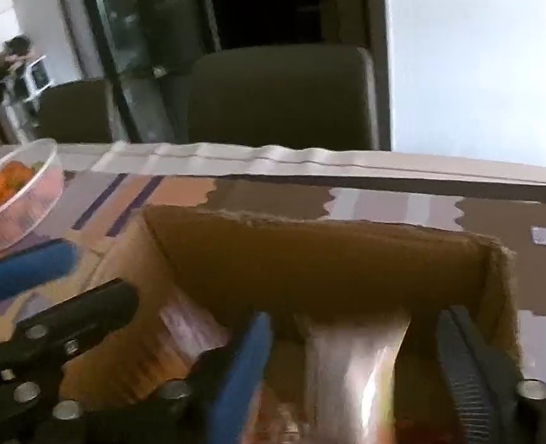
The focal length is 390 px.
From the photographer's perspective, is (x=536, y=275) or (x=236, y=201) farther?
(x=236, y=201)

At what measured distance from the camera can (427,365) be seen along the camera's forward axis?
10.49 inches

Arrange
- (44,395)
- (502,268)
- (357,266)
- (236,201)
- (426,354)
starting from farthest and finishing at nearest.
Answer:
(236,201)
(426,354)
(357,266)
(502,268)
(44,395)

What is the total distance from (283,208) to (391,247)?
0.277 m

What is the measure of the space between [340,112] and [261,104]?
0.147 m

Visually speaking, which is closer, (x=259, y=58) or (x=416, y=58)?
(x=259, y=58)

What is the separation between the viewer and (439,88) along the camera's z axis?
1107 mm

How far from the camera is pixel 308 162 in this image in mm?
530

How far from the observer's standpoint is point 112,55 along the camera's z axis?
5.610ft

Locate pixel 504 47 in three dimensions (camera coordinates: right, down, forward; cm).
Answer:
(66.9, -53.0, 92.1)

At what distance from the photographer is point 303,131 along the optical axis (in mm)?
655

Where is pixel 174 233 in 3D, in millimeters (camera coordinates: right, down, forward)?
(-67, 8, 259)

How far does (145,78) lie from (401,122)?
1248mm

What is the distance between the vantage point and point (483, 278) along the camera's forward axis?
18.6 cm

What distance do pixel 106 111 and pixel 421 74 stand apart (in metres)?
0.925

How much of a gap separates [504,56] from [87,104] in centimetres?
115.1

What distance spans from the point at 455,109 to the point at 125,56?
1.546m

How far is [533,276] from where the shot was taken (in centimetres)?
30.9

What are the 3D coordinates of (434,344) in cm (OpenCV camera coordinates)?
(11.3, 9.0, 25.1)

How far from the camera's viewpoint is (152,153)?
655 millimetres

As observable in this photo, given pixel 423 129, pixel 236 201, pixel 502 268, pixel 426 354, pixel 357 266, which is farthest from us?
pixel 423 129

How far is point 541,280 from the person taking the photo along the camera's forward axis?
30.3 cm

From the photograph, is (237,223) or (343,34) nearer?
(237,223)
